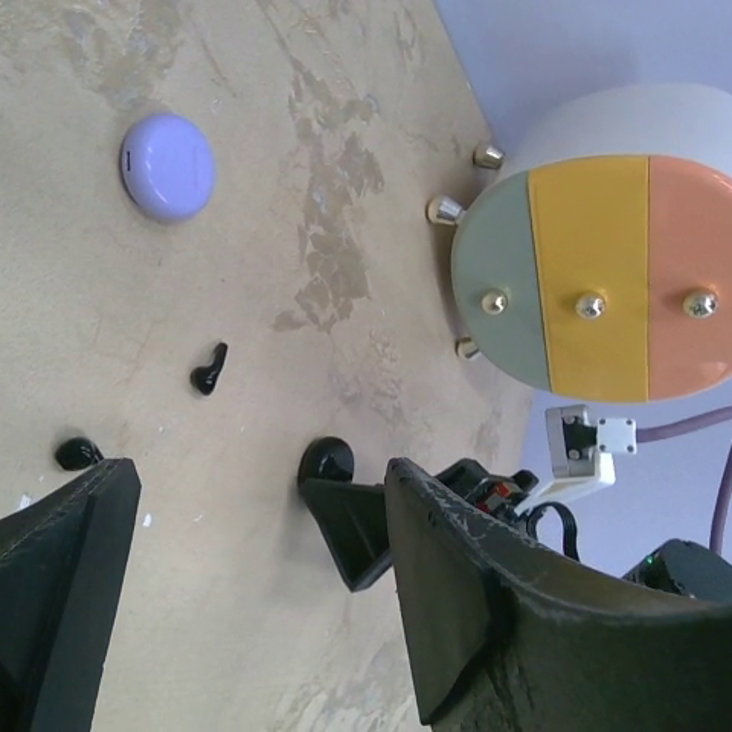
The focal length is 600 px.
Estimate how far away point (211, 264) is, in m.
0.329
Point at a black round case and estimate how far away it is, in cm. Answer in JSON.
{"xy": [327, 459], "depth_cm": 40.8}
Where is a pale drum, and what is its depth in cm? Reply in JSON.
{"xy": [609, 260], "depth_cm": 44.9}
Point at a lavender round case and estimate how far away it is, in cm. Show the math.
Location: (168, 165)
Opposite edges: (166, 113), (166, 221)
Size in the image = 221 - 113 = 108 px
Actual size: about 4.9 cm
Distance = focal length * actual size / size in the image = 600 * 4.9 / 108 = 27.2 cm
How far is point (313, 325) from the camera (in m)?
0.410
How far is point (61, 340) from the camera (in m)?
0.262
